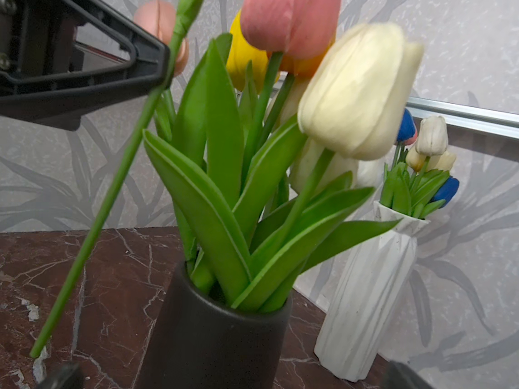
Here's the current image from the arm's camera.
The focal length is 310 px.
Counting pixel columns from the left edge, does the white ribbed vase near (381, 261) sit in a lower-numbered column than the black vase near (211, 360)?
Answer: no
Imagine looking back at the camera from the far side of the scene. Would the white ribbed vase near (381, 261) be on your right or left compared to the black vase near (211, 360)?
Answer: left
